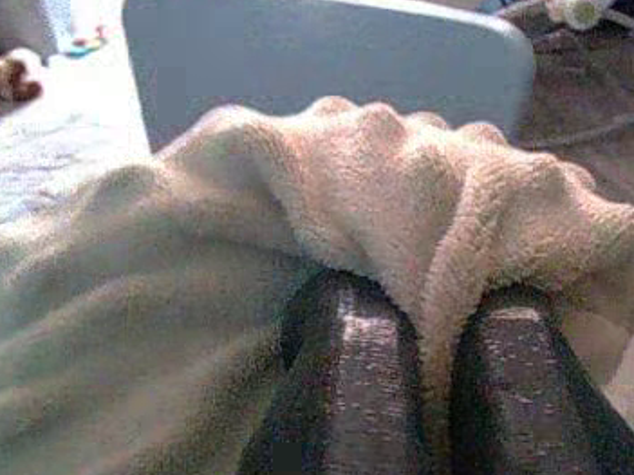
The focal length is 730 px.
Query: Tell me if the surface at (x=477, y=400) is beyond 30 millimeters from the camera.
Result: yep
Query: Tell me if the surface at (x=503, y=228) is beyond 50 millimeters from the camera.
Result: yep
Query: Tell me if the surface at (x=123, y=410) is beyond 200 millimeters from the camera.
Result: nope
